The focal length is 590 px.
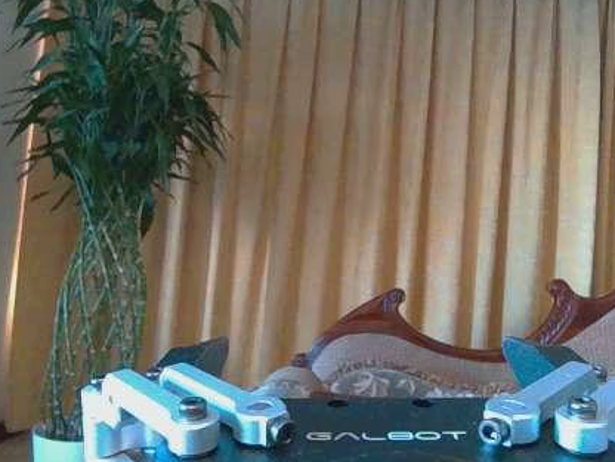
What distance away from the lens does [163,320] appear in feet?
8.93

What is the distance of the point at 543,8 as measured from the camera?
2.52m

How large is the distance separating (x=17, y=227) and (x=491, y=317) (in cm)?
223.0

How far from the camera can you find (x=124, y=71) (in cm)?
198.5

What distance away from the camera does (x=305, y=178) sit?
2.67 m

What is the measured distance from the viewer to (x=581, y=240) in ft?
7.92

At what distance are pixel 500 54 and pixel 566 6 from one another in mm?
363

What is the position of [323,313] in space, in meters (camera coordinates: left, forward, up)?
(-0.072, 2.631, -0.368)

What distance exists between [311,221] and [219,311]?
1.926ft

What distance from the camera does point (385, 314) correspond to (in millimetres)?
2058

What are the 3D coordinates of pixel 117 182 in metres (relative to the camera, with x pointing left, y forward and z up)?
(0.661, 2.061, 0.169)

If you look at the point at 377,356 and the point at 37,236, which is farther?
the point at 37,236

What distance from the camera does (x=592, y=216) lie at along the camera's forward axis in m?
2.41

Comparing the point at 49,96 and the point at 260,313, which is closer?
the point at 49,96

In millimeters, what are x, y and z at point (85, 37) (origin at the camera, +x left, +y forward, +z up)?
(741, 1957, 645)

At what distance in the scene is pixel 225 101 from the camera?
2.74 meters

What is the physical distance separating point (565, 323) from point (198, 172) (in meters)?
1.71

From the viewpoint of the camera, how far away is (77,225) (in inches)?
112.49

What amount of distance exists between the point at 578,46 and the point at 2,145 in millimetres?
2600

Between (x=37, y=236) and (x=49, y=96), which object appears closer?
(x=49, y=96)

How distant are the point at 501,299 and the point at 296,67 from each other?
4.609 ft
